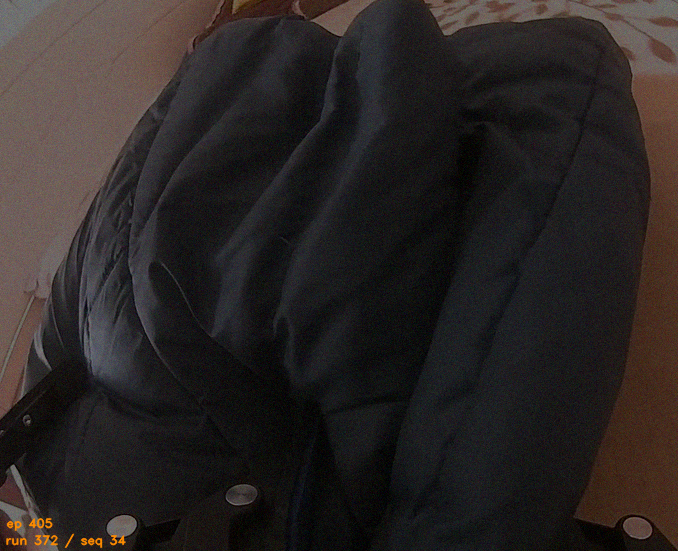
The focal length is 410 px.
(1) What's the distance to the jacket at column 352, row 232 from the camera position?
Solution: roughly 3.5in
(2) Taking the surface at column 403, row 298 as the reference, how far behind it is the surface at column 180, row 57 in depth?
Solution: roughly 39.3in
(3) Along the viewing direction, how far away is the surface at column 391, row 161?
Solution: roughly 3.5in
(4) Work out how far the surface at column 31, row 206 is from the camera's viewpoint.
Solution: roughly 31.2in
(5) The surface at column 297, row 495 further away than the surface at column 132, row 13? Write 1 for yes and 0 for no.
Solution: 0
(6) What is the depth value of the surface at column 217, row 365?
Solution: roughly 4.2in
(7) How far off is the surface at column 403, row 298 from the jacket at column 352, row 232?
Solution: roughly 0.7in
